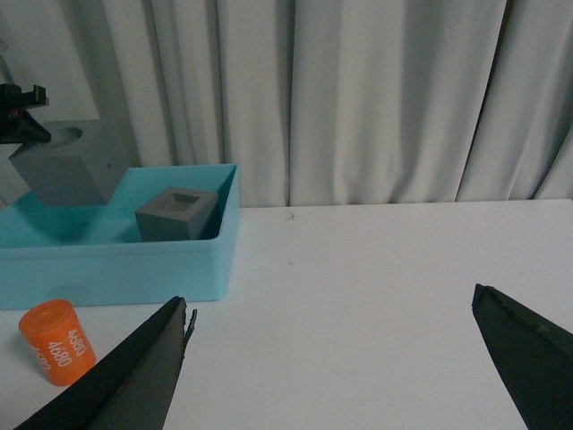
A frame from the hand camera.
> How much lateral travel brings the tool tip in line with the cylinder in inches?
9.0 inches left, approximately.
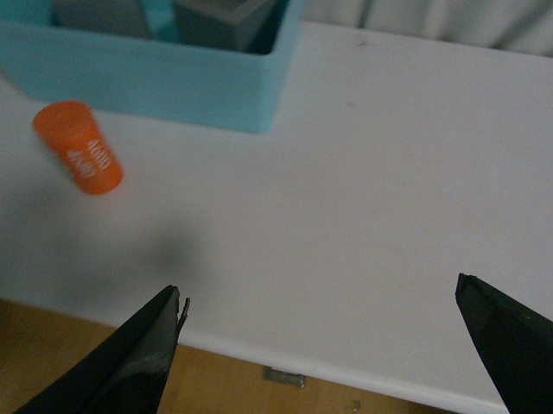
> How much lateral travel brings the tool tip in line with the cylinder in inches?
6.8 inches left, approximately.
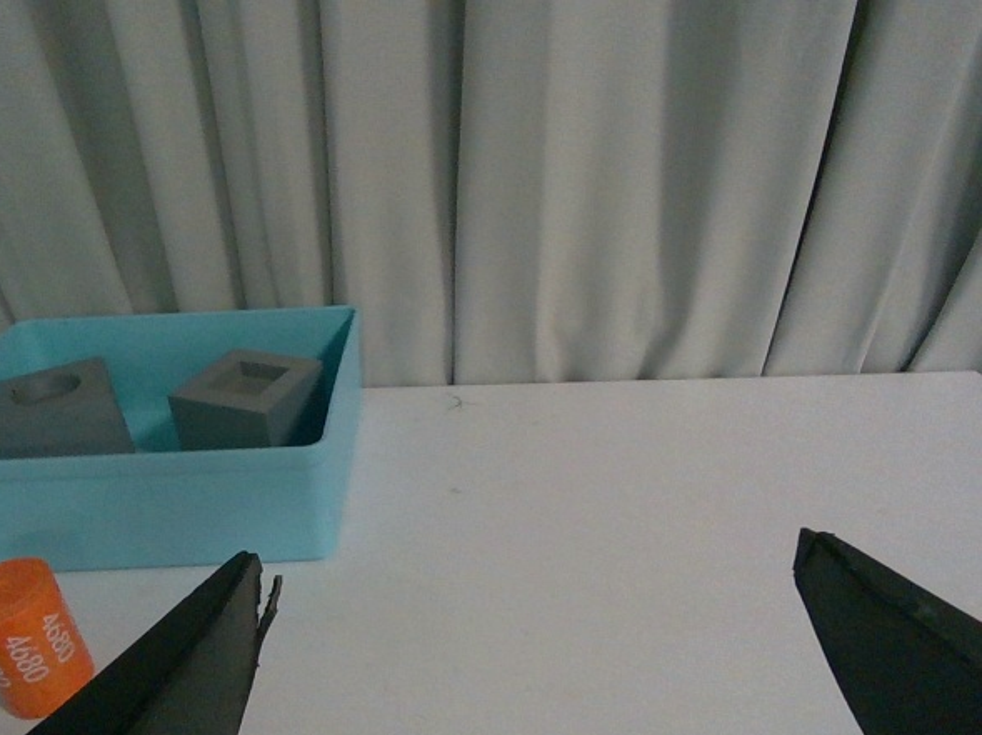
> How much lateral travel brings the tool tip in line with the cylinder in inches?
9.0 inches left, approximately.
